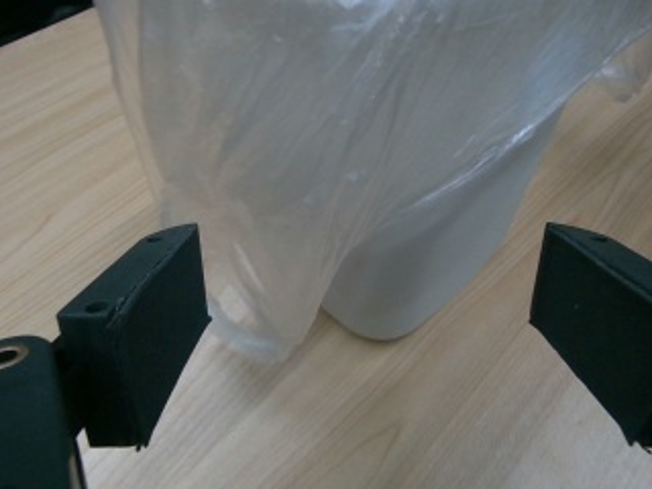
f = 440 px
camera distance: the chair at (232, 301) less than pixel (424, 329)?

No chair in view, so I can't say.

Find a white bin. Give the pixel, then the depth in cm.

(432, 267), 17.3 cm

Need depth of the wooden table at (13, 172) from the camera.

I'd say 29.9 cm.

